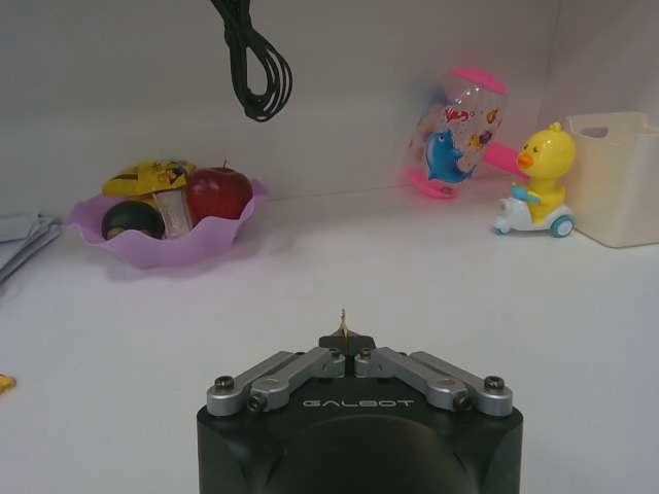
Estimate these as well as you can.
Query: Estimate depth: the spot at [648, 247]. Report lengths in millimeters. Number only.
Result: 436
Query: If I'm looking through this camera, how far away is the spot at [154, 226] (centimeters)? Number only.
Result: 44
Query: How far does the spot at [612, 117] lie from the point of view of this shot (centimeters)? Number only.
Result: 48
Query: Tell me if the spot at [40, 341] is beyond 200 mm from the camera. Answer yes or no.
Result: Yes
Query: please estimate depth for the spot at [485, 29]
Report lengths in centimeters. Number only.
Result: 56
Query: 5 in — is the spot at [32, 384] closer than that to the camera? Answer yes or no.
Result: No
